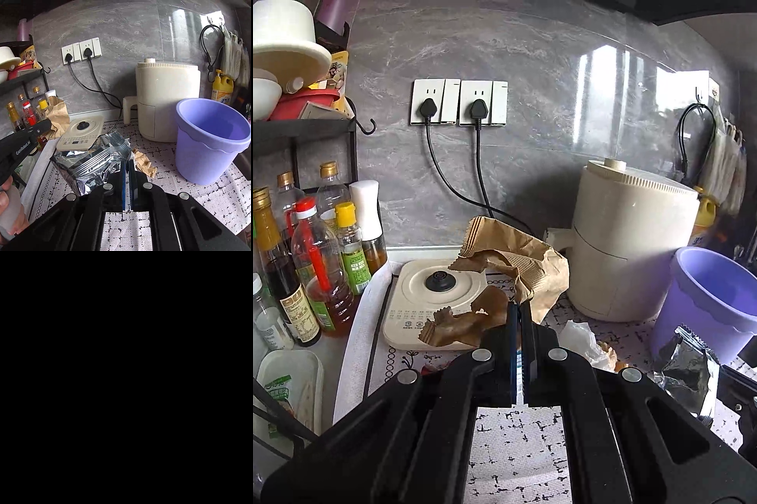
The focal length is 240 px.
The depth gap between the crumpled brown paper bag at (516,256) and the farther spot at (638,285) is 203 millimeters.
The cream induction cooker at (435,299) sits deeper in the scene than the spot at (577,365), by 315 millimeters.
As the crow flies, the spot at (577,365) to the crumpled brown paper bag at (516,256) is 76 millimeters.
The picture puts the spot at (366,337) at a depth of 312 millimeters.
